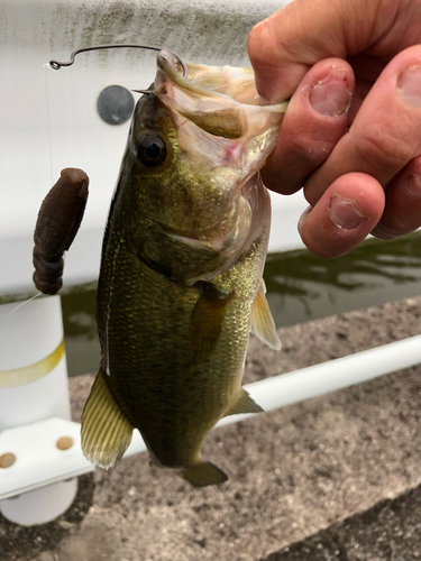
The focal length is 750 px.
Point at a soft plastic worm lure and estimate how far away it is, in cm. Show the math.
Pixel: (57, 228)
Edges: (40, 291), (74, 168)
Apparent size = √((74 - 40)² + (291 - 168)²) = 128 px
Physical size ≈ 3.8 cm
Distance from the camera = focal length × physical size / apparent size = 750 × 3.8 / 128 = 22.3 cm
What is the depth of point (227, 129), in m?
0.20
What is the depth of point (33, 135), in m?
0.31
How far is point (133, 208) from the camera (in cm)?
22.5
